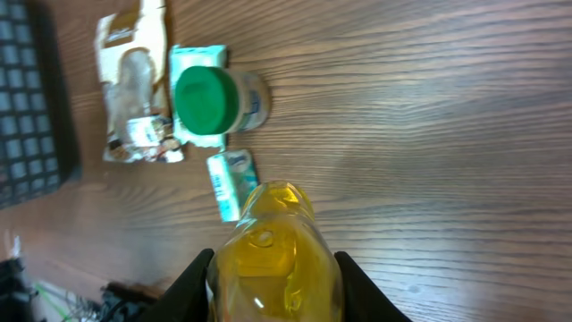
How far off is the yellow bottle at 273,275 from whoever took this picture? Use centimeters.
7.3 cm
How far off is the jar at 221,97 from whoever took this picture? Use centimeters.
25.8 cm
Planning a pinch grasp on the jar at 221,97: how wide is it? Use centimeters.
5.9 cm
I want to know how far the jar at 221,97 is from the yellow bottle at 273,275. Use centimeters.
21.1 cm
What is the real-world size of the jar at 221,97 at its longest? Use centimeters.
9.8 cm
